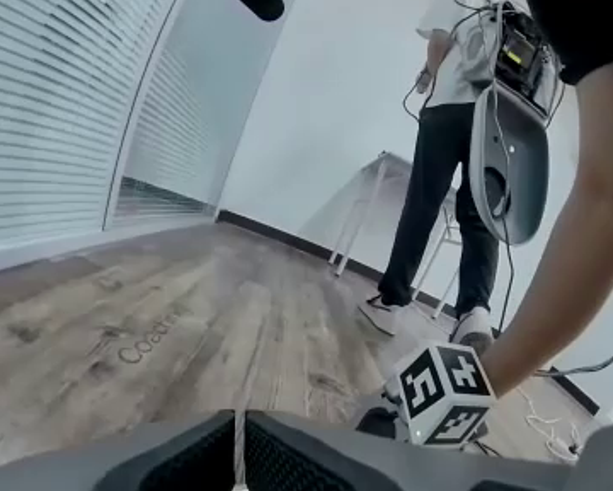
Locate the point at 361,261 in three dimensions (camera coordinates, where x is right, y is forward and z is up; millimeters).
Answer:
(485, 2288, -136)

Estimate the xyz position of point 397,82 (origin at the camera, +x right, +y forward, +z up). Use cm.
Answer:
(75.8, 194.2, 128.6)

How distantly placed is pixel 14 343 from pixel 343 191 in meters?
2.054

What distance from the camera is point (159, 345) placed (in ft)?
1.097

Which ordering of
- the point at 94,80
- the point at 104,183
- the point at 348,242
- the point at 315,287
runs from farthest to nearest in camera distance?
the point at 348,242, the point at 315,287, the point at 104,183, the point at 94,80

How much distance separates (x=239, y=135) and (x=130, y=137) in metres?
1.245

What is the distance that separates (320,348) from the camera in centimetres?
57.8

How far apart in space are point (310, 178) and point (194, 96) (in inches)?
45.55

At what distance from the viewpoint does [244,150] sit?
6.128 feet

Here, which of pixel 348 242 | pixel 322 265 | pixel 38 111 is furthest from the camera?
pixel 348 242

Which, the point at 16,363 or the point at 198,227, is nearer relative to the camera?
the point at 16,363

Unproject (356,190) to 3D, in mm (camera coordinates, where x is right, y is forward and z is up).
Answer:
(395, 2062, 433)

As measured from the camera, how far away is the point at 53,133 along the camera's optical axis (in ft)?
1.185

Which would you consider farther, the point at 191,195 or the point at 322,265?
the point at 322,265

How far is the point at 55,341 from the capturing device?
228mm

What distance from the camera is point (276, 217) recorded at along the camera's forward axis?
2022mm

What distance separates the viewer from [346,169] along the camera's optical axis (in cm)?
201.7

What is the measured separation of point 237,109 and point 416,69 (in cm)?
150.0

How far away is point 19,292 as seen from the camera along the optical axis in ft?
0.864

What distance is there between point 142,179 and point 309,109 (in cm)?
147.3

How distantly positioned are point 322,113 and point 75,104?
175.1 cm

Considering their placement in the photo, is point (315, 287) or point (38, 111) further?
point (315, 287)

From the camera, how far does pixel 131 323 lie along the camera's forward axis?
351 mm
